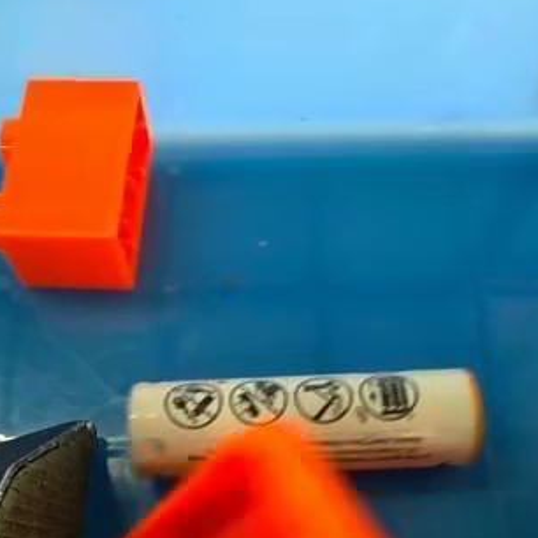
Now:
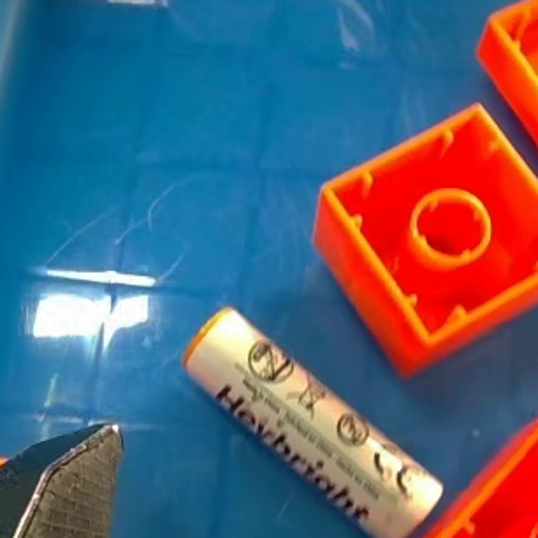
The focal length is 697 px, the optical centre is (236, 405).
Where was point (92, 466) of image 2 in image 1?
on the gripper
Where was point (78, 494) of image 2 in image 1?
on the gripper
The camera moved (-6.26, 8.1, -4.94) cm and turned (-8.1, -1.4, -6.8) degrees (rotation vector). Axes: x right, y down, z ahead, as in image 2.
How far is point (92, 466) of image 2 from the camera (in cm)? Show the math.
Match in image 1: it moves with the camera, so can't triangulate
Depth ≈ 9.0 cm
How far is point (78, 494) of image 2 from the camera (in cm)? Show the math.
Match in image 1: it moves with the camera, so can't triangulate
Depth ≈ 8.4 cm
